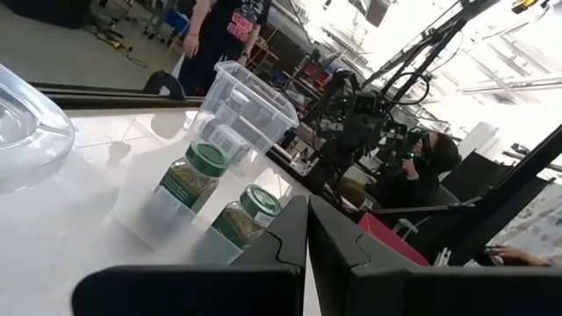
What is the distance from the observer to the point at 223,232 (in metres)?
0.274

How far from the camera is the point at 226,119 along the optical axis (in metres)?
0.553

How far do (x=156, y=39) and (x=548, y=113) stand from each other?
605.7 centimetres

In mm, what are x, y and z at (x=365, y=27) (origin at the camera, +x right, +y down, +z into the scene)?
(1343, -2158, 4581)

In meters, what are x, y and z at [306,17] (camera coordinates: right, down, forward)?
(0.397, -2.465, 4.853)

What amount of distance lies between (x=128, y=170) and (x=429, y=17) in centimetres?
487.8

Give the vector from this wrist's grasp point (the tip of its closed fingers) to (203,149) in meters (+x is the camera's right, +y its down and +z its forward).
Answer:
(-0.090, -0.030, 0.177)

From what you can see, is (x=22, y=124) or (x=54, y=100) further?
(x=54, y=100)

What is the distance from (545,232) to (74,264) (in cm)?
331.3

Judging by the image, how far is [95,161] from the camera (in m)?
0.335

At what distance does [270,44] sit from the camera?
4.579 metres

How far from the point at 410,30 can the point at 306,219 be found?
5.023 meters

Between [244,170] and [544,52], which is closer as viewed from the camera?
[244,170]

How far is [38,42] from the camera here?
7.692 feet

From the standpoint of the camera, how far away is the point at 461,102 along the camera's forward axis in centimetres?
451.9

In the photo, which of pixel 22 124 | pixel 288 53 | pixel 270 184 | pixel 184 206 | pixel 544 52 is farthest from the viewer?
pixel 288 53

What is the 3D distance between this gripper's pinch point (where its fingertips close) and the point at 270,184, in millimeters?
525

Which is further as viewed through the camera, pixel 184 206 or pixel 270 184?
pixel 270 184

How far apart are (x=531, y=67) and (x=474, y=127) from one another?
41.62 inches

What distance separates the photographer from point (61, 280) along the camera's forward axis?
211 mm

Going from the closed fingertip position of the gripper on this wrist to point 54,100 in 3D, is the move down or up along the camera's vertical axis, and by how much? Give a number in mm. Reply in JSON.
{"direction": "up", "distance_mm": 97}

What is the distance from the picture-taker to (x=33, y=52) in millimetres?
2177

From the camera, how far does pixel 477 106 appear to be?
175.33 inches

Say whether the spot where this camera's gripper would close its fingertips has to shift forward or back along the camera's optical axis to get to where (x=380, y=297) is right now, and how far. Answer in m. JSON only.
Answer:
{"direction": "back", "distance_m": 0.064}

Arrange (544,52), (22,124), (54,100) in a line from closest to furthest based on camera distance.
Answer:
(22,124)
(54,100)
(544,52)

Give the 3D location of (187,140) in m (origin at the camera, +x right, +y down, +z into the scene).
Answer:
(-0.181, -0.039, 0.540)

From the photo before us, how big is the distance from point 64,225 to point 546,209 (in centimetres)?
353.8
